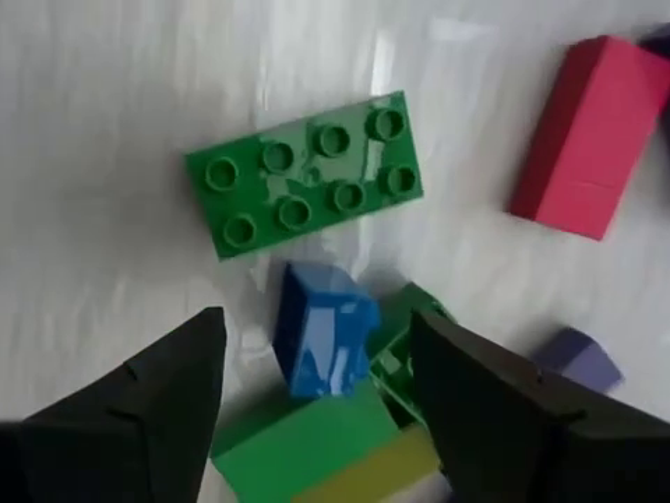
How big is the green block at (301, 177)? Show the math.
Physical size: about 6.3 cm
Opposite edges: (203, 208), (412, 143)
Size in pixels = sqrt((412 - 203)^2 + (208 - 143)^2) = 219 px
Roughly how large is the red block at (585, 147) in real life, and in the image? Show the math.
Physical size: about 6.0 cm
Opposite edges: (551, 225), (631, 44)
Size in pixels = sqrt((631 - 551)^2 + (225 - 44)^2) = 198 px
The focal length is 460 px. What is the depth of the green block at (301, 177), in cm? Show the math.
Depth = focal length * physical size / size in pixels = 460 * 6.3 / 219 = 13.2 cm
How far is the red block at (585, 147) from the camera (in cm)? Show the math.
Depth = focal length * physical size / size in pixels = 460 * 6.0 / 198 = 13.9 cm
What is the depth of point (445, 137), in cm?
15.2
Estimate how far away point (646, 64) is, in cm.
14.2
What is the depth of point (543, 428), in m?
0.06
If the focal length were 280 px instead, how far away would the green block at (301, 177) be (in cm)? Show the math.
Depth = focal length * physical size / size in pixels = 280 * 6.3 / 219 = 8.1 cm
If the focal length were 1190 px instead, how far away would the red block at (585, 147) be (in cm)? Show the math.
Depth = focal length * physical size / size in pixels = 1190 * 6.0 / 198 = 36.1 cm
